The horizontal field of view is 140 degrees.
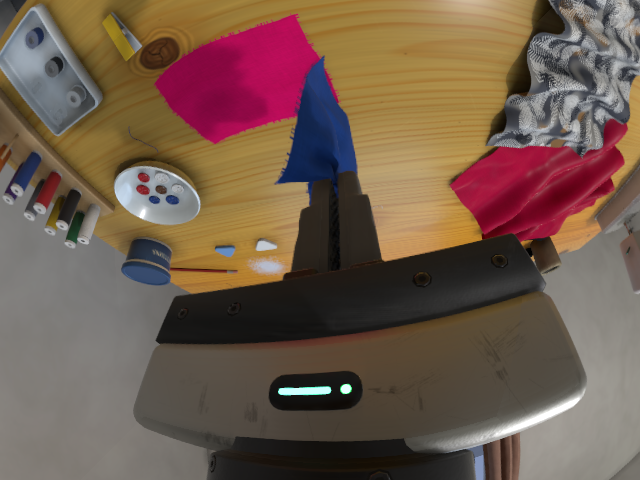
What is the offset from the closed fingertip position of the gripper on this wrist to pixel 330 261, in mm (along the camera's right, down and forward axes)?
(-7, 38, -54)

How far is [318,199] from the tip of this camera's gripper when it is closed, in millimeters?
28

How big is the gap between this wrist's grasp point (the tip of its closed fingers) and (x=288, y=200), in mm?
204

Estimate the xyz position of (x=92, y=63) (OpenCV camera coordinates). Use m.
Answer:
(-0.202, -0.157, 0.129)

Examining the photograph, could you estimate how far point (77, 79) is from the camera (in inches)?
5.24

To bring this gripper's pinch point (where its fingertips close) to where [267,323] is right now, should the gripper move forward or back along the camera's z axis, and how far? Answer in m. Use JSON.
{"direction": "back", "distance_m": 0.087}

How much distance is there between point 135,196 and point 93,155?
0.085 meters

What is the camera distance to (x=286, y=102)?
0.695ft

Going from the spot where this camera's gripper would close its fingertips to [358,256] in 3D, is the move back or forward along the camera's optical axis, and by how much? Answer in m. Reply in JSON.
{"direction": "back", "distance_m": 0.062}

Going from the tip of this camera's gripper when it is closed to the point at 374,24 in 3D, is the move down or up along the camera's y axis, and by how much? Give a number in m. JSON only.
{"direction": "up", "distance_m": 0.136}

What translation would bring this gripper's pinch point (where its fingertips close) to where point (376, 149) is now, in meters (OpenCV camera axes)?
(0.052, -0.071, 0.124)

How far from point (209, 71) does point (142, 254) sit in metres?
0.335

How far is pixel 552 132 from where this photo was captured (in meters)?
0.217

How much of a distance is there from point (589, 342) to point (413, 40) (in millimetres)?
2120

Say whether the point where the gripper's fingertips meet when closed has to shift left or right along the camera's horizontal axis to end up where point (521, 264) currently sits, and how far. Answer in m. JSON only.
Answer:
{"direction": "right", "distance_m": 0.038}

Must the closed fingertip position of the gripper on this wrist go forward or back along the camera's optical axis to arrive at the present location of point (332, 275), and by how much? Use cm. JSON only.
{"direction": "back", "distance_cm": 8.2}

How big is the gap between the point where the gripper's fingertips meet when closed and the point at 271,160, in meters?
0.155

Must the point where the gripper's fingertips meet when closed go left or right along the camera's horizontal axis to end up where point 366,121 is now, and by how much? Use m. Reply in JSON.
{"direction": "right", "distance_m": 0.036}

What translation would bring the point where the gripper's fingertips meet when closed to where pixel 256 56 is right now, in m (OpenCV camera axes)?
(-0.061, -0.116, 0.019)

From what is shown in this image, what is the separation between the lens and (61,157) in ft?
0.664
